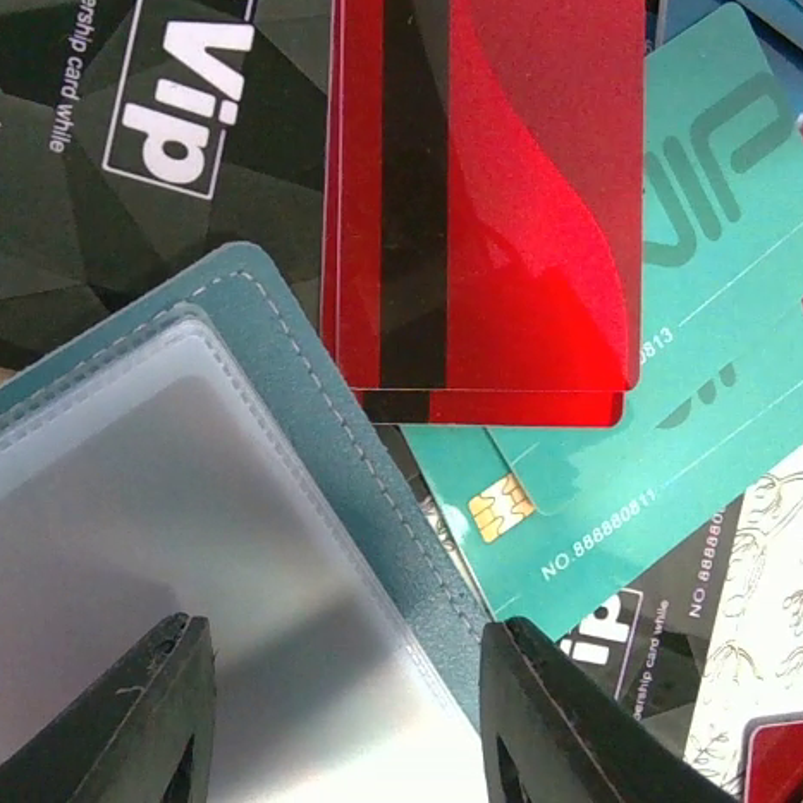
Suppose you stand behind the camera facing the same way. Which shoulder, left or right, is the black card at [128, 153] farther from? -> Right
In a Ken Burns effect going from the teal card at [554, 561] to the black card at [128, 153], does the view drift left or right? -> Left
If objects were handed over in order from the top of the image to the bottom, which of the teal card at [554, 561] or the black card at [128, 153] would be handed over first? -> The black card
